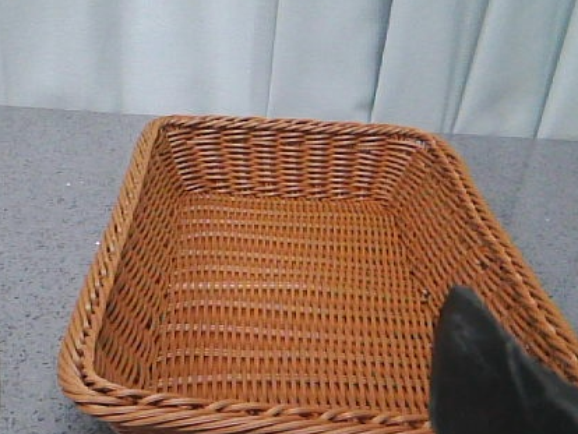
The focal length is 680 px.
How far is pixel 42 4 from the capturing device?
66.8cm

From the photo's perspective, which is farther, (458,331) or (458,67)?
(458,67)

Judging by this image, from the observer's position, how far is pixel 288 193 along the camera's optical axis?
0.57 meters

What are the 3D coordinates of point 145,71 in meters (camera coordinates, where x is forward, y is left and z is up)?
(0.719, 0.152, 0.155)

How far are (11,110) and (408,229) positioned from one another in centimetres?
44.5

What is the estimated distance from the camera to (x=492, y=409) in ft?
0.30

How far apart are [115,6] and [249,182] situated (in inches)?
10.27

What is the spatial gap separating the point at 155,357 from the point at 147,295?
0.140 feet

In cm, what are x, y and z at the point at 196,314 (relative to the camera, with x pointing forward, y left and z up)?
(41.9, 5.7, -6.0)

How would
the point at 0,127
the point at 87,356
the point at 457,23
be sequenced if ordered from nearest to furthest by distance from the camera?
the point at 87,356
the point at 0,127
the point at 457,23

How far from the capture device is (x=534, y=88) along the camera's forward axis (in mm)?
776

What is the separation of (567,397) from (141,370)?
0.991 ft

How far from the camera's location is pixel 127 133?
686mm

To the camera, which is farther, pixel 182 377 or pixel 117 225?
pixel 117 225

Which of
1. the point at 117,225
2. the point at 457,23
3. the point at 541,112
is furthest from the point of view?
the point at 541,112

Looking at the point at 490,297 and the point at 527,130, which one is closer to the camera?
the point at 490,297

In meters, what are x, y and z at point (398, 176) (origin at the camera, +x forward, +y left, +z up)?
(0.570, -0.089, 0.033)

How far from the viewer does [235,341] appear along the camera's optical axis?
401 mm

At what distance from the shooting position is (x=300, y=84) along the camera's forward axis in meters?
0.73

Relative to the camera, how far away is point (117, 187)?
22.74 inches

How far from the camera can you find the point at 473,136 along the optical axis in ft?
2.56

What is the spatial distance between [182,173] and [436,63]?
32.4cm
